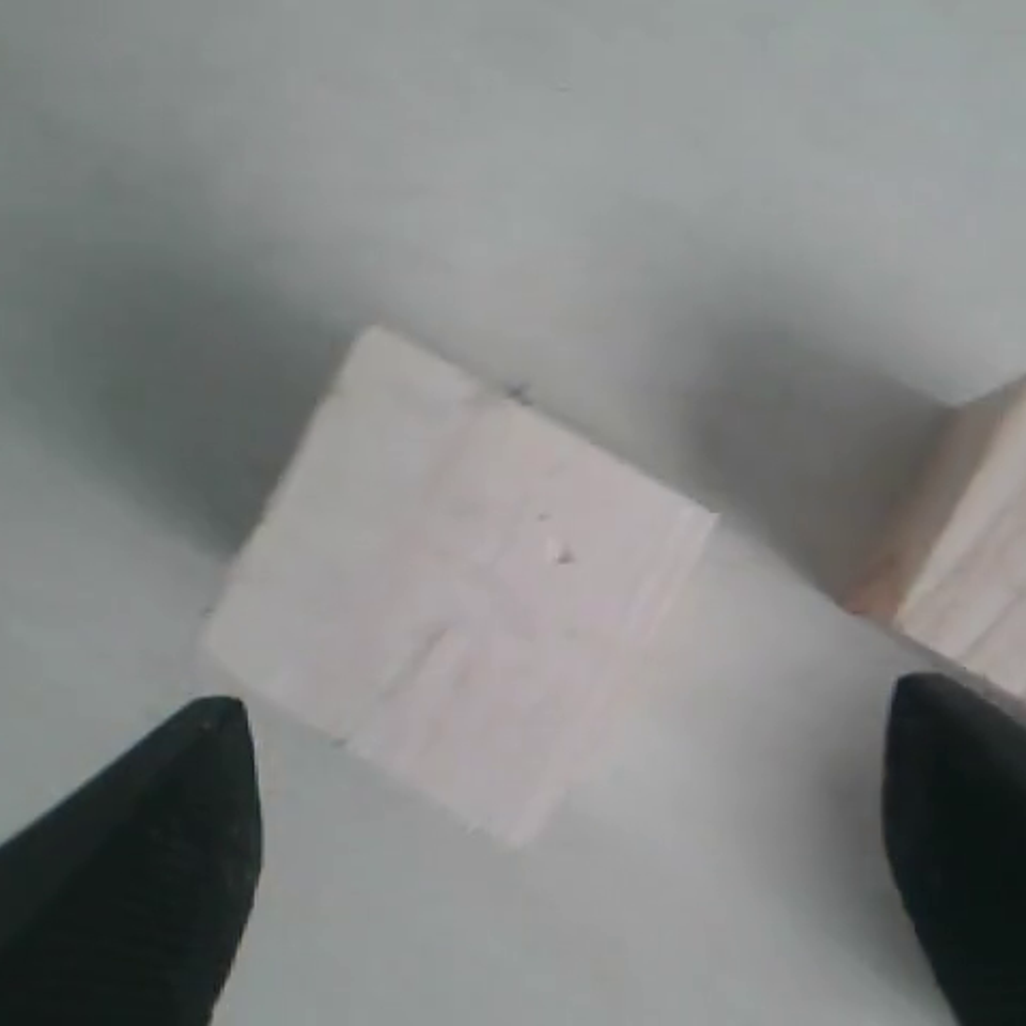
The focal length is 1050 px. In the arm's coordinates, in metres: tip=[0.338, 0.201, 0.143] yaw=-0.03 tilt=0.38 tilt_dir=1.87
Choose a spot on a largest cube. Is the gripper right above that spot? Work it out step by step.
Largest cube: pixel (460, 578)
Going straight down, the gripper lands at: (607, 648)
Offset right in the image ≈ -0.029 m
Offset up in the image ≈ 0.013 m
Image right, in the arm's axes = (cos(yaw), sin(yaw)) = (cos(-0.03), sin(-0.03)) = (1.000, -0.030)
Image up, in the arm's axes = (-sin(yaw), cos(yaw)) = (0.030, 1.000)
Move = offset right × image right + offset up × image up = -0.029 × (1.000, -0.030) + 0.013 × (0.030, 1.000) = (-0.029, 0.014) m
Goal = tip + move = (0.338, 0.201) + (-0.029, 0.014) = (0.309, 0.215) m
Distance to move = √((-0.029)² + 0.014²) = 0.032 m
Lined up (within 0.02 m)? 0.032 ≥ 0.02, so no
